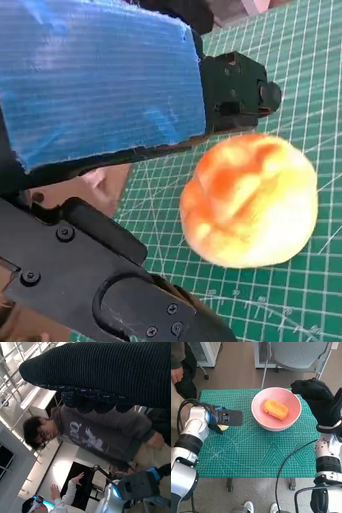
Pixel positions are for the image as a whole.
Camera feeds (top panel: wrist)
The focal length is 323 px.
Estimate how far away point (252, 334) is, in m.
0.17
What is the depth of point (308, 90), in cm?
22.6
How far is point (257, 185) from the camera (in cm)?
15.7
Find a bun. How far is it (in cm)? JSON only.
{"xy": [249, 200], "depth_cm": 15.6}
